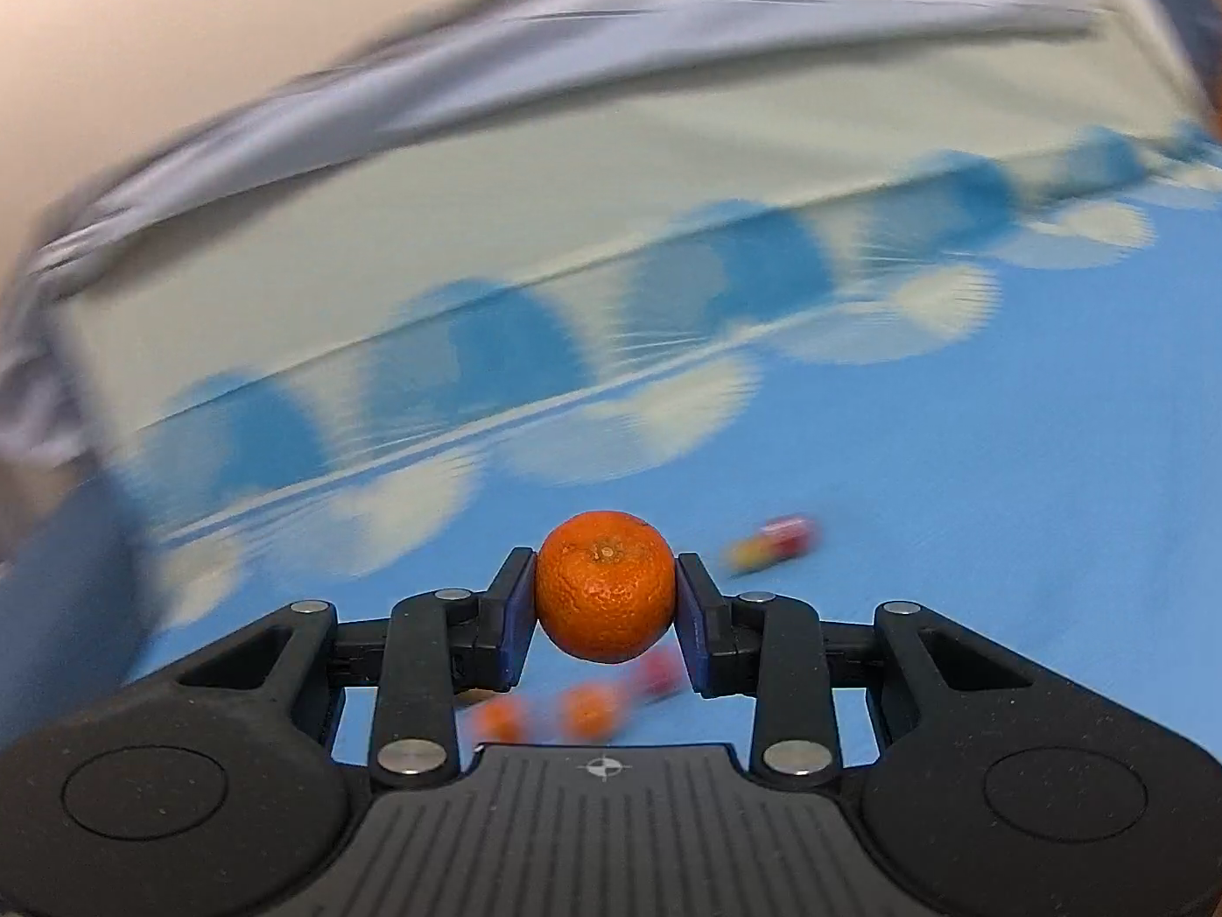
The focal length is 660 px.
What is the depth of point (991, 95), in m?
0.661
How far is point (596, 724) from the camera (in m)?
0.340
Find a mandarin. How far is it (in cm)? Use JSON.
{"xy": [604, 574], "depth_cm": 12.3}
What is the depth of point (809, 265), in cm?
70.5
